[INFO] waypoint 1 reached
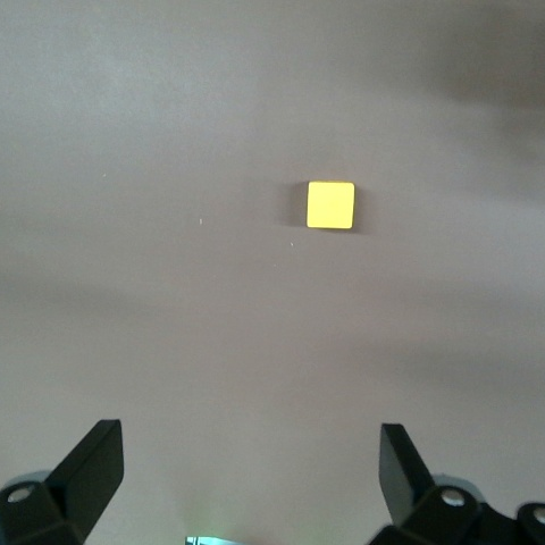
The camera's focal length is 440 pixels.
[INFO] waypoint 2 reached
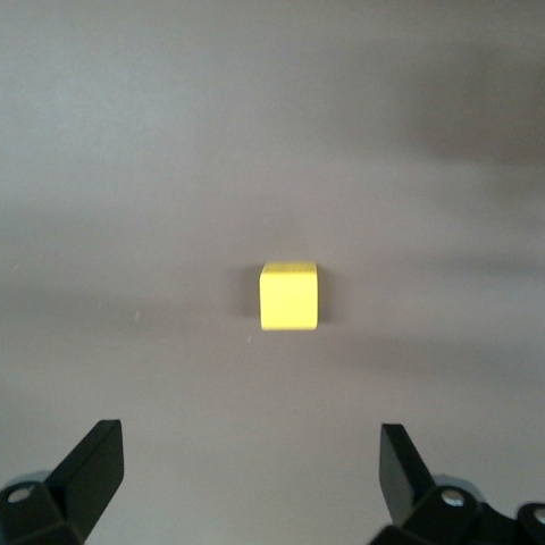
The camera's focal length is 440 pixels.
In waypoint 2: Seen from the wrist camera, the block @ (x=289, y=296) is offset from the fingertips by 1.8 cm to the right.
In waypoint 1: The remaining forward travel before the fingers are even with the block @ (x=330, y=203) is 32.5 cm.
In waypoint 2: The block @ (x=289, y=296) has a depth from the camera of 38.1 cm.
